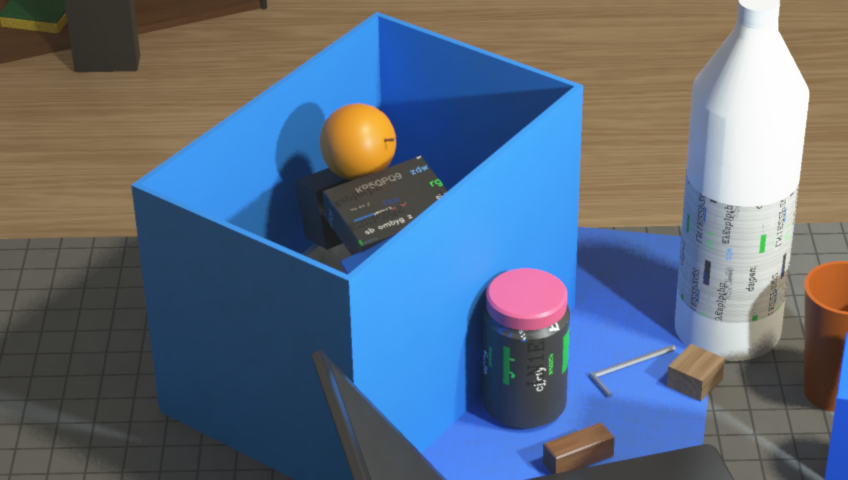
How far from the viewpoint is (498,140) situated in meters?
1.656

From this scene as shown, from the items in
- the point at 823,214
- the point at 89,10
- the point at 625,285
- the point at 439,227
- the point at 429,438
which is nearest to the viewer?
the point at 439,227

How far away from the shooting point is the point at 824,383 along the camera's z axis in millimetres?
1584

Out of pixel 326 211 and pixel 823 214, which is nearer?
pixel 326 211

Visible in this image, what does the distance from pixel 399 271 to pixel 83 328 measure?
0.377 m

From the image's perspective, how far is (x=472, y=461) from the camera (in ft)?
5.111

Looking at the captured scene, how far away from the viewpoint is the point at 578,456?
1.539 metres

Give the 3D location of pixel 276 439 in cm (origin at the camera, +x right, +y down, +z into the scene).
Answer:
(-11.2, 15.1, 153.2)

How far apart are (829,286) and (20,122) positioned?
6.362ft

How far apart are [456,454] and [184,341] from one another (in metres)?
0.227

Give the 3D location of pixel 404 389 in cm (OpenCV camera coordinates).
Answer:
(-1.4, 11.1, 150.6)

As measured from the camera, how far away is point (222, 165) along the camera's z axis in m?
1.557

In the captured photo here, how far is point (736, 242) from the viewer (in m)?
1.577

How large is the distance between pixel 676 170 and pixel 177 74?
2.792 feet

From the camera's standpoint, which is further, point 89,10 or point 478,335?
point 89,10

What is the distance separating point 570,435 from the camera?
1548 millimetres

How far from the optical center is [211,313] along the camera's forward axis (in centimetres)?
149.9
